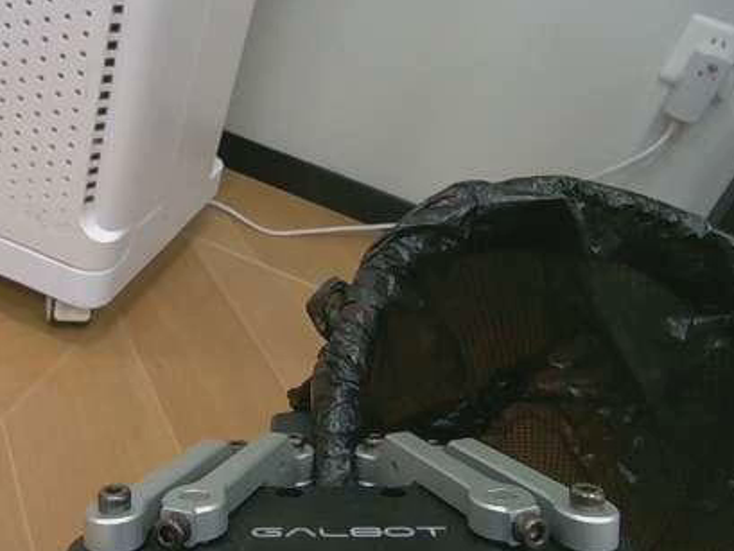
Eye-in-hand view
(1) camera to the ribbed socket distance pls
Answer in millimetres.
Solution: not found
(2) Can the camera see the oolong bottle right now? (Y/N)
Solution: N
